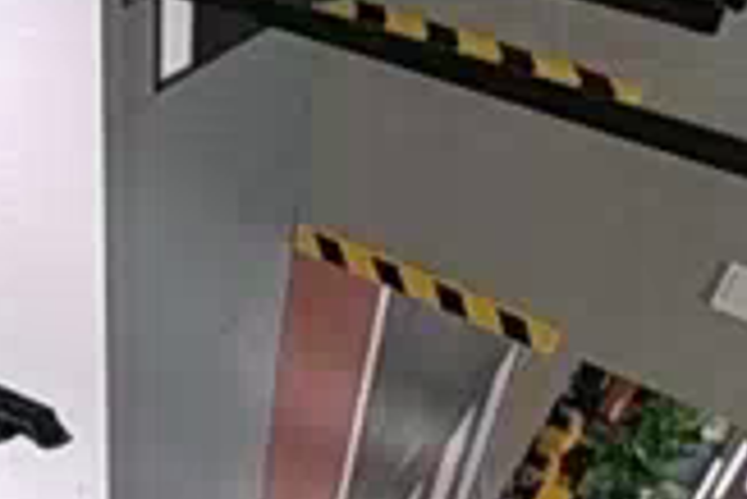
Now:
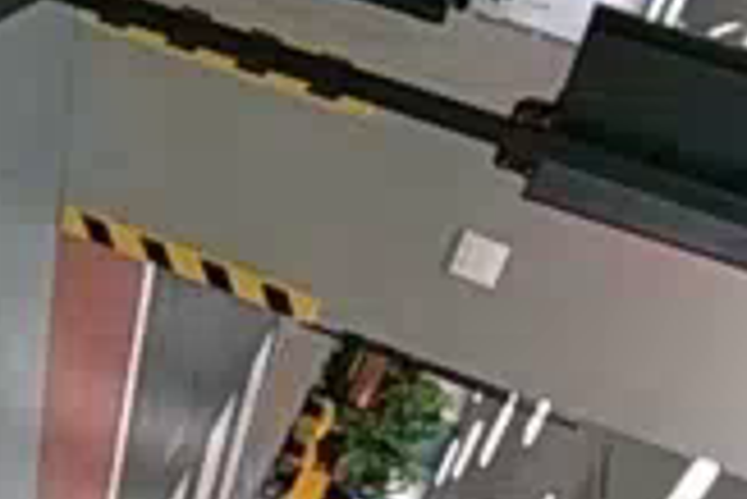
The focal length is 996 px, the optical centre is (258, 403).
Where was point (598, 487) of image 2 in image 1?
out of view
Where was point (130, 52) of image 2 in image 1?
[369, 76]
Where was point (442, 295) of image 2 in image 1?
[699, 333]
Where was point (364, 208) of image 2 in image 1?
[613, 234]
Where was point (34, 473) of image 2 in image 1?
[259, 484]
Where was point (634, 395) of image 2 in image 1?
out of view
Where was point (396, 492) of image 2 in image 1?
out of view
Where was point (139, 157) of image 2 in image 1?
[375, 177]
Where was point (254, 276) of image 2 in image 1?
[490, 302]
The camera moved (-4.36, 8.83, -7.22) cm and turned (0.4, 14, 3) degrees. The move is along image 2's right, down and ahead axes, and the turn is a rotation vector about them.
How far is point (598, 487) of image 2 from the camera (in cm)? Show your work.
Same point in image 1: out of view, so can't triangulate
Depth ≈ 676.0 cm
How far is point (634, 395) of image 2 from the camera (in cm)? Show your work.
Same point in image 1: out of view, so can't triangulate
Depth ≈ 260.0 cm
